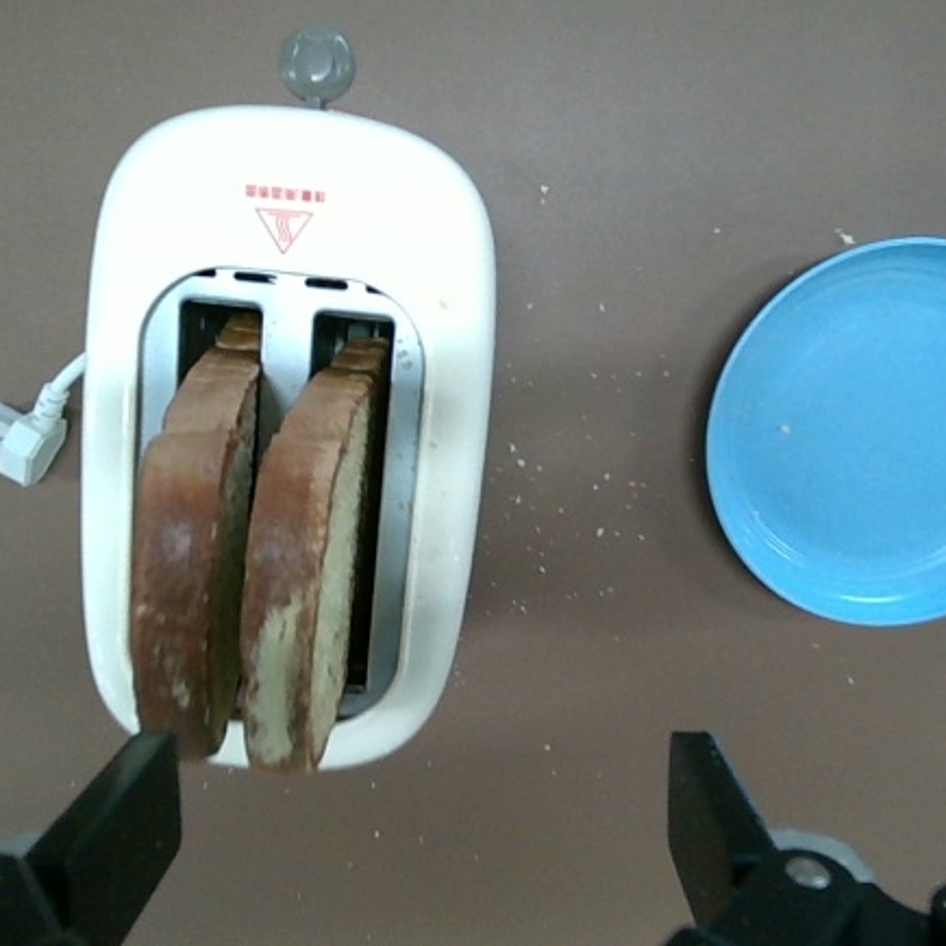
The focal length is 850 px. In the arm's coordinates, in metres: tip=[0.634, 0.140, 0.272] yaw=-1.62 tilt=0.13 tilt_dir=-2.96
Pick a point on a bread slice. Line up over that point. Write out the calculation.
Bread slice: pixel (309, 531)
Spot straight below the gripper: (437, 552)
Gap right in the picture ~ -0.028 m
Gap up in the picture ~ 0.031 m
Picture right, in the arm's axes = (cos(yaw), sin(yaw)) = (cos(-1.62), sin(-1.62)) = (-0.049, -0.999)
Picture up, in the arm's axes = (-sin(yaw), cos(yaw)) = (0.999, -0.049)
Move = gap right * picture right + gap up * picture up = -0.028 * (-0.049, -0.999) + 0.031 * (0.999, -0.049) = (0.032, 0.026) m
Goal = tip + move = (0.634, 0.140) + (0.032, 0.026) = (0.666, 0.166) m
Length of the move = sqrt(0.032**2 + 0.026**2) = 0.041 m
Lined up already (within 0.02 m)? 0.041 >= 0.02, so no
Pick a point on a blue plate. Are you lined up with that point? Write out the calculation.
Blue plate: pixel (899, 444)
Spot straight below the gripper: (437, 552)
Gap right in the picture ~ 0.238 m
Gap up in the picture ~ -0.006 m (measured parallel to the ground, though from here the point appears above the landing spot)
Picture right, in the arm's axes = (cos(yaw), sin(yaw)) = (cos(-1.62), sin(-1.62)) = (-0.049, -0.999)
Picture up, in the arm's axes = (-sin(yaw), cos(yaw)) = (0.999, -0.049)
Move = gap right * picture right + gap up * picture up = 0.238 * (-0.049, -0.999) + (-0.006) * (0.999, -0.049) = (-0.018, -0.237) m
Goal = tip + move = (0.634, 0.140) + (-0.018, -0.237) = (0.616, -0.097) m
Length of the move = sqrt((-0.018)**2 + (-0.237)**2) = 0.238 m
Lined up (within 0.02 m)? 0.238 >= 0.02, so no
